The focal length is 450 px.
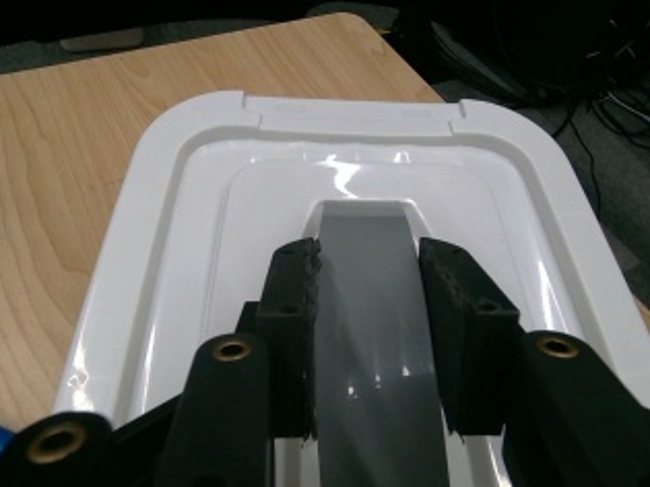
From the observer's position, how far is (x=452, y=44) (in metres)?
1.487

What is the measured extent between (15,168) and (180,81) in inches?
5.92

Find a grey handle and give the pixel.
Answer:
(368, 314)

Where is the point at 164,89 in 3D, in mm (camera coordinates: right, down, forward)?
(-140, -134, 391)

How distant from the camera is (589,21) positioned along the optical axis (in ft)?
4.106

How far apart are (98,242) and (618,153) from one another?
1600 mm

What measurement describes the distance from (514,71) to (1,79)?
1.455m

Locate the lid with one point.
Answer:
(172, 213)

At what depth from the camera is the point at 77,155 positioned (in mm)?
340

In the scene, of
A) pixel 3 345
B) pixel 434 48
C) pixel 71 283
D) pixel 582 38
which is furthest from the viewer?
pixel 434 48

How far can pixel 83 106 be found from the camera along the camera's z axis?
1.209 ft

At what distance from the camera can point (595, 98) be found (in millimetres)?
1527

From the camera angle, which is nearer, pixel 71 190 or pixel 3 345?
pixel 3 345

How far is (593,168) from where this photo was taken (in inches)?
54.21

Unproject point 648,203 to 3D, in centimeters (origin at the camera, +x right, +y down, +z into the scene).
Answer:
(96.6, -12.0, 131.8)

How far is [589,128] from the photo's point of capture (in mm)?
1480

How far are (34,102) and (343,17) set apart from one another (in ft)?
1.033

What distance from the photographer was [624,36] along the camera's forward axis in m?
1.421

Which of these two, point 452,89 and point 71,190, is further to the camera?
point 452,89
